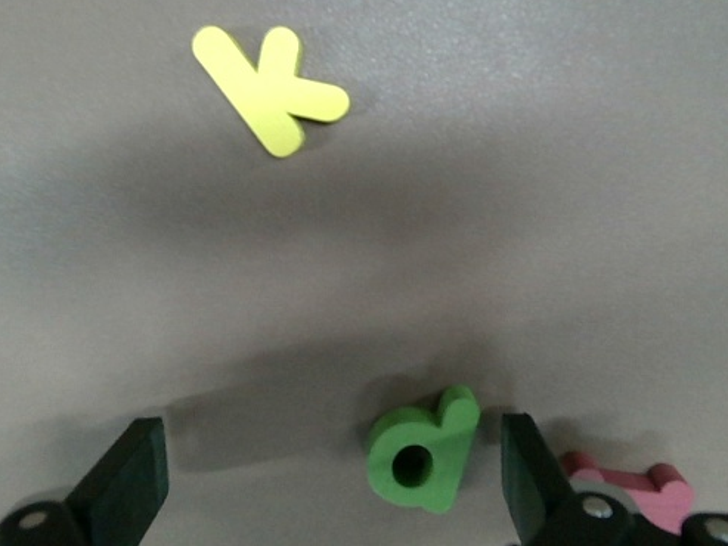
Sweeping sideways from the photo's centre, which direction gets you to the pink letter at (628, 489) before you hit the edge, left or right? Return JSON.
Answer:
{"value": "right"}
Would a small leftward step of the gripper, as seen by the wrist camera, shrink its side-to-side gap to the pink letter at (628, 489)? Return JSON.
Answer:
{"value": "no"}
